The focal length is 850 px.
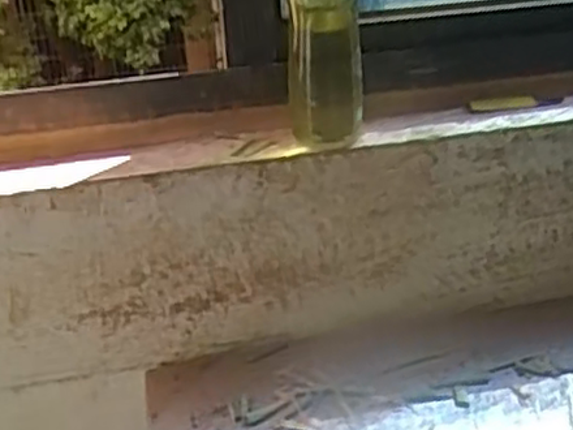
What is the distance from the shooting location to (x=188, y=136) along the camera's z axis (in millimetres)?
871

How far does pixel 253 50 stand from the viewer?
88.9 centimetres

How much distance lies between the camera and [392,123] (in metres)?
0.845

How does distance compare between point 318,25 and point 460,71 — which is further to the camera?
point 460,71

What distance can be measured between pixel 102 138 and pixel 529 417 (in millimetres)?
503

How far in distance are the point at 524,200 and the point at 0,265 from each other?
53.4 centimetres

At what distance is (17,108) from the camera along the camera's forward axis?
85.4 cm

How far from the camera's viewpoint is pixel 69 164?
829 mm

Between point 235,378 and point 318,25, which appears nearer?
point 318,25

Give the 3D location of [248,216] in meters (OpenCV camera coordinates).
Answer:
(-0.038, 0.002, 0.851)

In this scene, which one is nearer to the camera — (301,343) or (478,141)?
(478,141)

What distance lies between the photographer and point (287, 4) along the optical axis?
81.7 centimetres

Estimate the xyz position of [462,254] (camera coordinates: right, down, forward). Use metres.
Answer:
(0.191, 0.043, 0.919)

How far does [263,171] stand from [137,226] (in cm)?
13.4

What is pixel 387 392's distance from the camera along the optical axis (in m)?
0.850

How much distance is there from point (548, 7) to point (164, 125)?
420 mm

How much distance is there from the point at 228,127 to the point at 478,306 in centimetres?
34.9

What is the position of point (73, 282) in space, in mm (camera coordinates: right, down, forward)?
(-212, 66, 861)

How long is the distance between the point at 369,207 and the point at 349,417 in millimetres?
207

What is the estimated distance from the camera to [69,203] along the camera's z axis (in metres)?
0.816

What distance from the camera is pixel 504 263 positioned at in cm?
93.3
